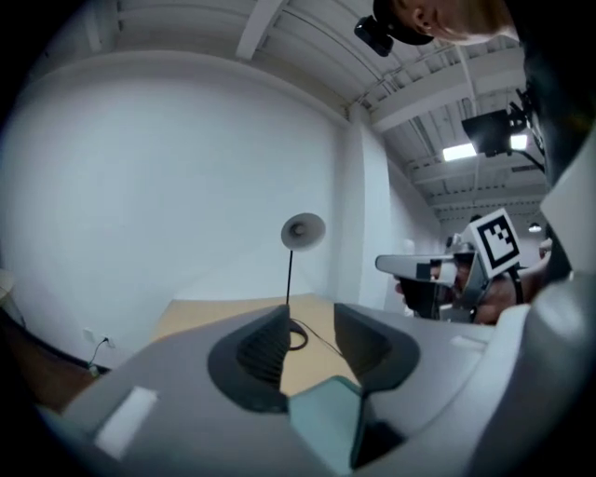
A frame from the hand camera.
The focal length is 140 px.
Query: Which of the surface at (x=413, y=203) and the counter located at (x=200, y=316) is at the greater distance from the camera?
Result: surface at (x=413, y=203)
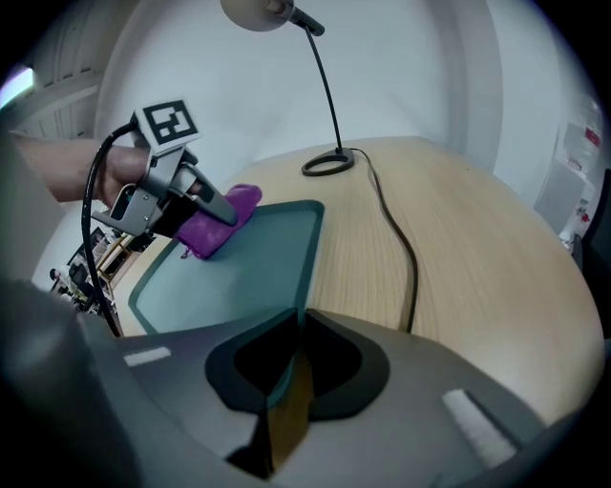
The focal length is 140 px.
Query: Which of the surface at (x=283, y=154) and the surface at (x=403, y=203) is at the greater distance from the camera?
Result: surface at (x=283, y=154)
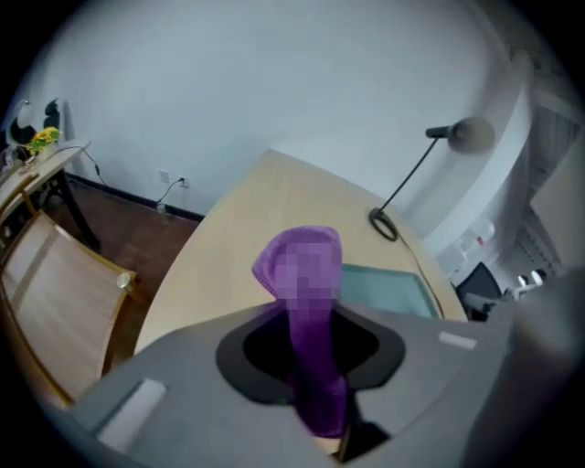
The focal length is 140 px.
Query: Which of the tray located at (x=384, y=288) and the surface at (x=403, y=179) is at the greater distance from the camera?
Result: surface at (x=403, y=179)
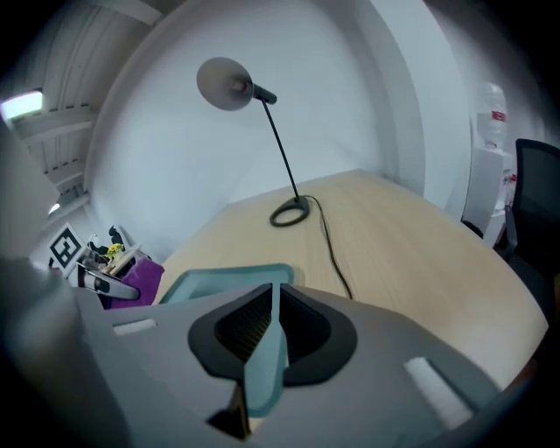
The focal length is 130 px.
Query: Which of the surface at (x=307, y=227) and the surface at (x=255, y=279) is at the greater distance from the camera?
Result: surface at (x=307, y=227)
